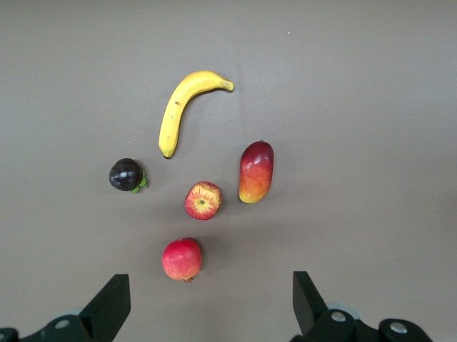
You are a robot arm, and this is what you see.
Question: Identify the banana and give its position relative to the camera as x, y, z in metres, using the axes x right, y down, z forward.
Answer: (-0.052, -0.169, 0.503)

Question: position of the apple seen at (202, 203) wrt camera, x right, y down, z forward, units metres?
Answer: (-0.052, 0.054, 0.512)

